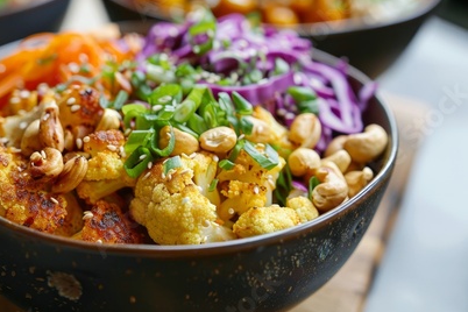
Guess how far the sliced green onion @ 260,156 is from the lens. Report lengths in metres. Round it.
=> Approx. 0.35 metres.
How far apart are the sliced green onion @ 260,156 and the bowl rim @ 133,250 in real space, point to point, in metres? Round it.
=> Approx. 0.06 metres.
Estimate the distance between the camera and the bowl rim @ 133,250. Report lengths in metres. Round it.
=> Approx. 0.32 metres.
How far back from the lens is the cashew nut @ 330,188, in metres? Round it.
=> Approx. 0.35 metres.
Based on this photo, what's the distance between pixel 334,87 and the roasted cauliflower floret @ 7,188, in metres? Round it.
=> Approx. 0.15 metres.
